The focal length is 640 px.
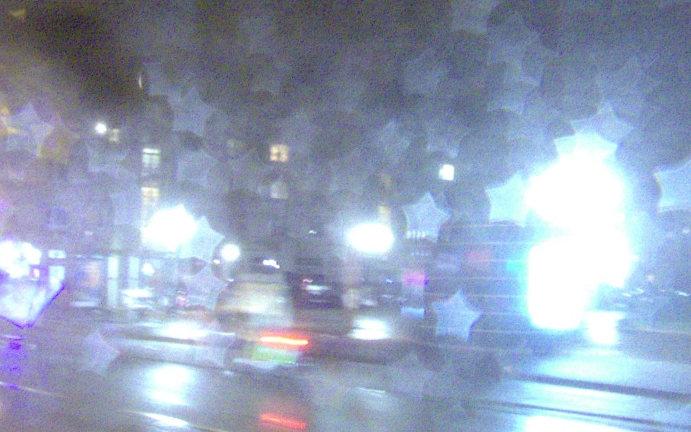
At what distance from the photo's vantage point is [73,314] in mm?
26761

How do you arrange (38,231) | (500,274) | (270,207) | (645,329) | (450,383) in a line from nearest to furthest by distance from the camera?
(450,383) → (500,274) → (645,329) → (38,231) → (270,207)

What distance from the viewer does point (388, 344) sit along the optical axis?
52.1ft

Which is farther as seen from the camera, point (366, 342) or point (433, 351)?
point (366, 342)

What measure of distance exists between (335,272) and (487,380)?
44092mm

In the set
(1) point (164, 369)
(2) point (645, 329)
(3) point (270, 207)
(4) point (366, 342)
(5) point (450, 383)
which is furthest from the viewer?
(3) point (270, 207)

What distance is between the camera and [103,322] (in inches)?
883

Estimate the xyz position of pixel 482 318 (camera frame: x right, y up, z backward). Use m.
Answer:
(2.86, -2.16, -14.23)

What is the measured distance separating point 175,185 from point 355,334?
32.2m

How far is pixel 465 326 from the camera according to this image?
14347mm

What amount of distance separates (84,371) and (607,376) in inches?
370

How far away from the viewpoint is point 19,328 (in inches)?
858

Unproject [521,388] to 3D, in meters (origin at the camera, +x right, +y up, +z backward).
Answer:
(2.75, -2.68, -10.62)

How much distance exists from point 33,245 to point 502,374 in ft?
124

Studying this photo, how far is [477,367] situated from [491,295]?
206cm

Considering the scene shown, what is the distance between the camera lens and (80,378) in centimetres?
1062

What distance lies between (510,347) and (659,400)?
433 cm

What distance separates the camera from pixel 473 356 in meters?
14.0

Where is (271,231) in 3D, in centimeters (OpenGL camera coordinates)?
(-613, -125, -5236)

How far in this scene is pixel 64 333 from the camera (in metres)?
20.0

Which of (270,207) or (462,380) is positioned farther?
(270,207)

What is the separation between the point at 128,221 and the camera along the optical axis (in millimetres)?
45245

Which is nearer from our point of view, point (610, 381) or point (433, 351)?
point (610, 381)
